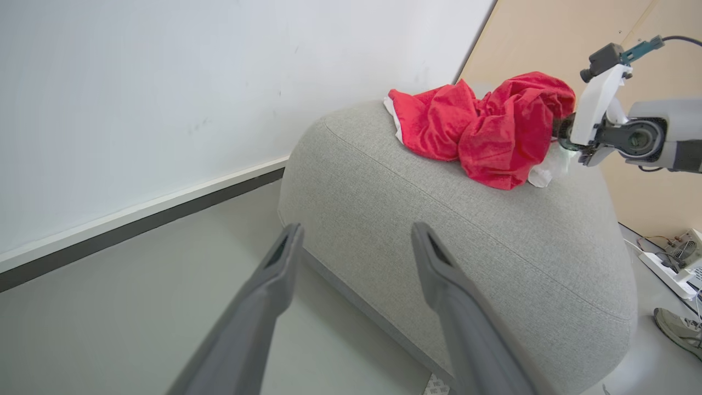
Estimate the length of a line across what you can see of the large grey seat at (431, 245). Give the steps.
True size ≈ 49.9 cm
Edge pixels: (279, 198), (636, 309)
Size in pixels = √((636 - 279)² + (309 - 198)²) = 374 px
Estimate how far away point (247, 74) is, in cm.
49.6
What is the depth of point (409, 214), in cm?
34.5
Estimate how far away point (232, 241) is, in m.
0.545
